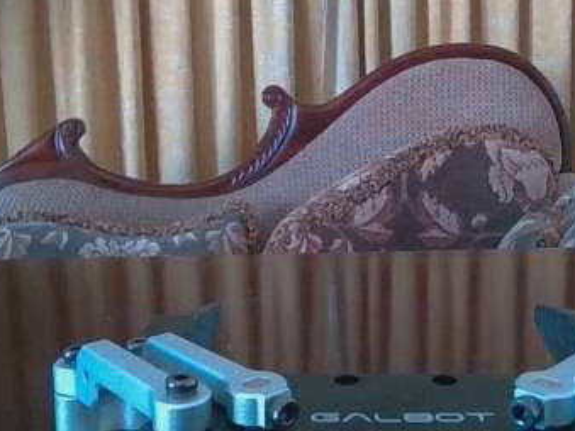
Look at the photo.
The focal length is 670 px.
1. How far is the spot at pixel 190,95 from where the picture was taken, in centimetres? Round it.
233 centimetres.
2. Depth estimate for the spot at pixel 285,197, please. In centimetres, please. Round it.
179 centimetres.
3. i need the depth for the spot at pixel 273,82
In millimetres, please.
2282 millimetres.
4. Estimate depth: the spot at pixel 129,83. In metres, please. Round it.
2.35 metres.
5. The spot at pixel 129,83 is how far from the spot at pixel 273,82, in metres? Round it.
0.51 metres.
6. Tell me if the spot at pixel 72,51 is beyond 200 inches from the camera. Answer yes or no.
No.
